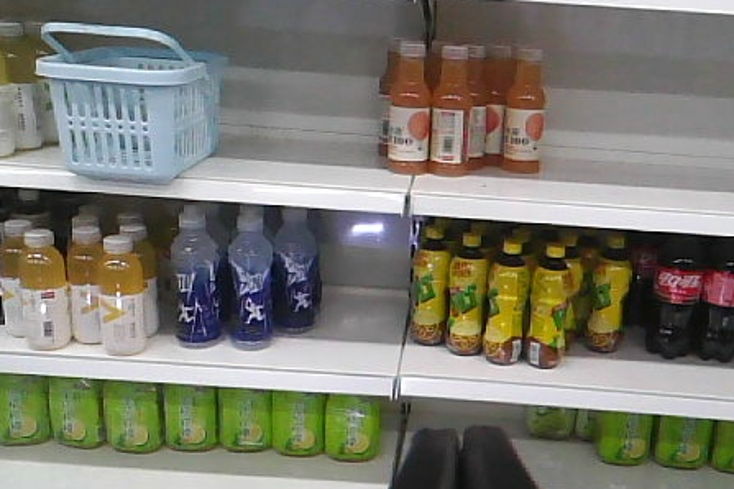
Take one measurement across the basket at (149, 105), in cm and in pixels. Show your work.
Actual size ≈ 25.0 cm
Edge pixels: (49, 99), (219, 110)
Size in pixels = √((219 − 49)² + (110 − 99)²) = 170 px
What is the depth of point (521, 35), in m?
1.427
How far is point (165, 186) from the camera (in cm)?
115.2
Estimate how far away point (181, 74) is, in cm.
107.9
